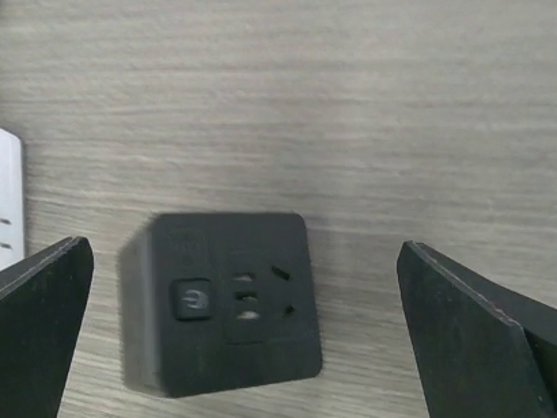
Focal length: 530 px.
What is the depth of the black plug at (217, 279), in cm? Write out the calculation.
Real size ≈ 5.7 cm
Endpoints: (215, 214), (223, 390)
Size in pixels = √((223 − 215)² + (390 − 214)²) = 176 px
Distance from the camera = focal length × real size ÷ size in pixels = 530 × 5.7 ÷ 176 = 17.2 cm
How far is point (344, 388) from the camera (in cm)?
22.0
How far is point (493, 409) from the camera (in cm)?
9.2
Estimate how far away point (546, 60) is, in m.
0.22
